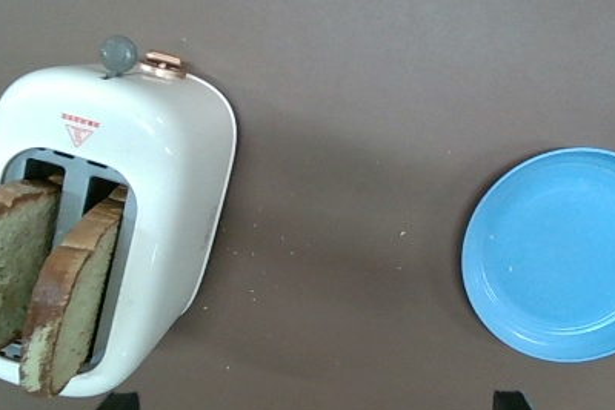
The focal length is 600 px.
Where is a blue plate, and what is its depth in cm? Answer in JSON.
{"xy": [575, 254], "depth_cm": 54.1}
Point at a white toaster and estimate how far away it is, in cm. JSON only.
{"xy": [154, 157], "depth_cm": 37.1}
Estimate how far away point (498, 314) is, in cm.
54.8
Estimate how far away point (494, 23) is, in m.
0.510
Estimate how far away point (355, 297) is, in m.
0.557
